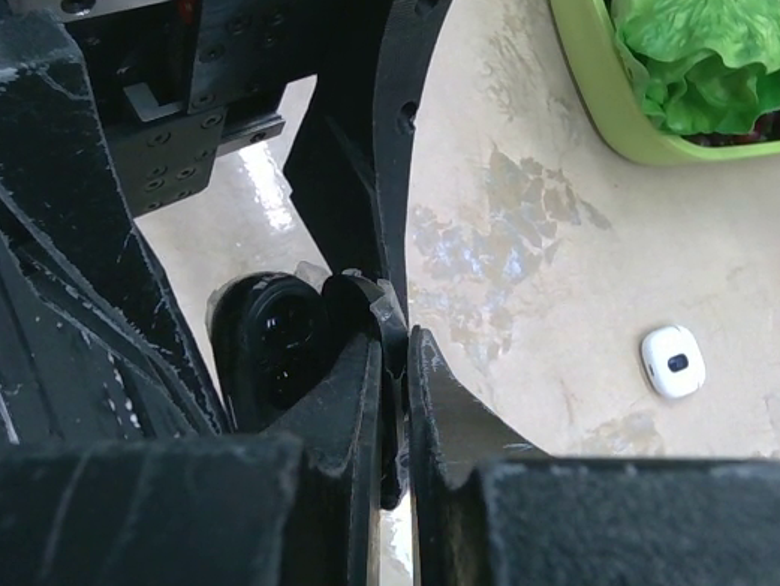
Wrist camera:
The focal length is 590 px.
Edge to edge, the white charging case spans 4.5 centimeters.
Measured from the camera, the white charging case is 45.2 centimeters away.
